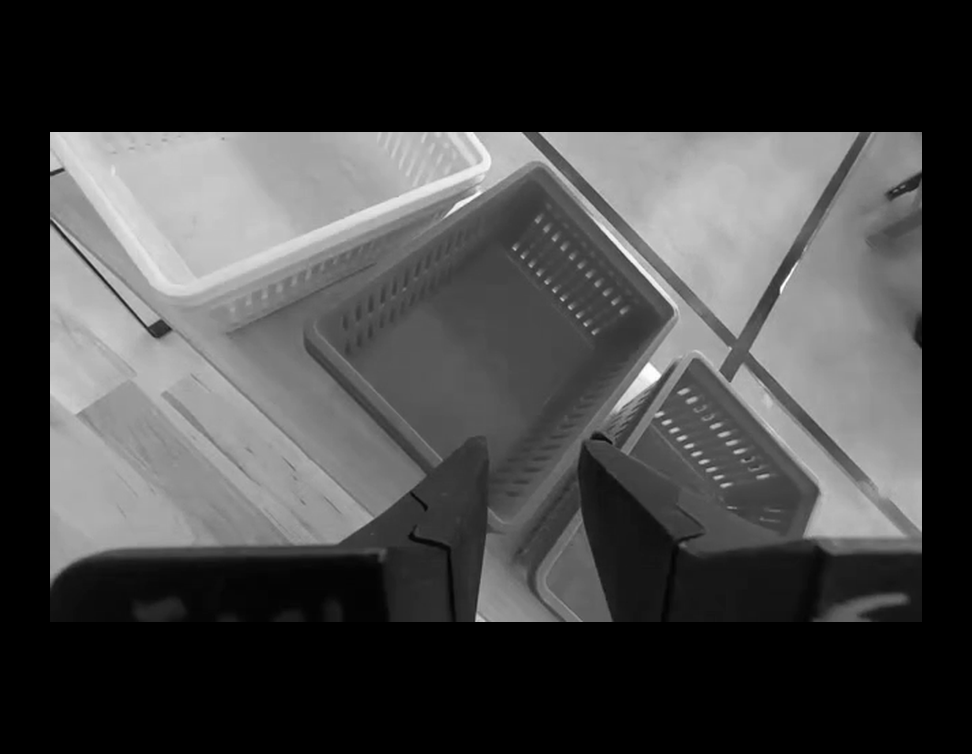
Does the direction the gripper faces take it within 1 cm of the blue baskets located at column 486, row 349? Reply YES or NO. NO
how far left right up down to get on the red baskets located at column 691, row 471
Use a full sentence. Move 12.1 cm to the right and 10.4 cm down to align with the red baskets located at column 691, row 471.
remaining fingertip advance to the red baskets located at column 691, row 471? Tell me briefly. Close to 15.5 cm.
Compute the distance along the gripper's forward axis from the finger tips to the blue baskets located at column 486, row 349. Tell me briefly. 14.9 cm or so.
